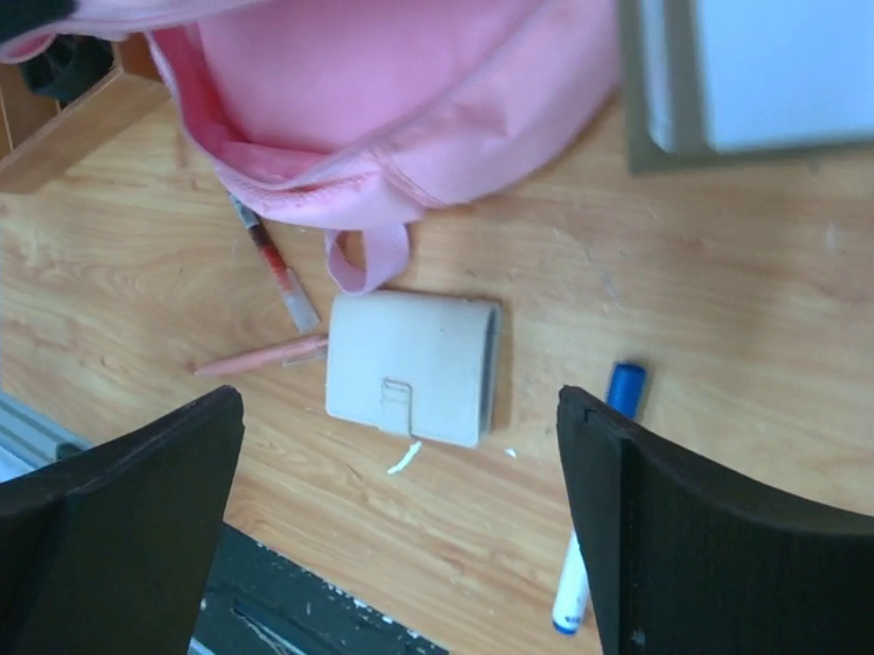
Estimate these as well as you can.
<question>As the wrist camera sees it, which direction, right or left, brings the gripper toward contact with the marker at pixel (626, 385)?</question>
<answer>right</answer>
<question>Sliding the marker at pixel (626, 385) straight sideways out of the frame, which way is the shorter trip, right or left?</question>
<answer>right</answer>
